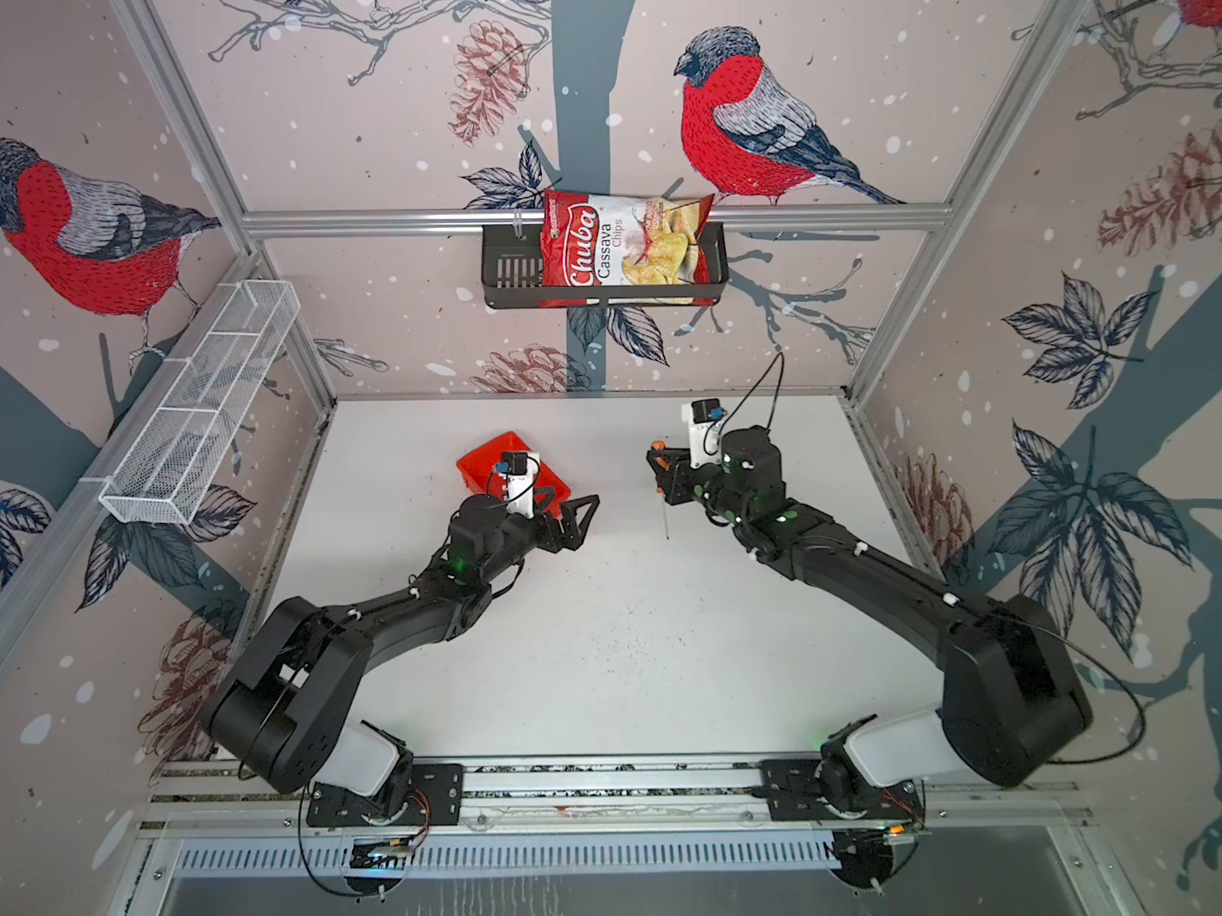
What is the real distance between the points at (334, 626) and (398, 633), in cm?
7.1
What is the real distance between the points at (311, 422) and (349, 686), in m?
0.908
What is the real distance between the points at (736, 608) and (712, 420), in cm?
36.6
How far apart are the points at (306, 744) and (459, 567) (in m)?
0.284
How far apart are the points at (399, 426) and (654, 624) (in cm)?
67.6
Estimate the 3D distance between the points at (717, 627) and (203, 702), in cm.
81.2
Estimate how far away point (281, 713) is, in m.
0.443
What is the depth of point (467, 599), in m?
0.655
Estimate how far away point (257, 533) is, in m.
1.023
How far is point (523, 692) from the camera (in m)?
0.836
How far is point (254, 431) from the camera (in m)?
1.018
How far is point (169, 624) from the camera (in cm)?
81.2
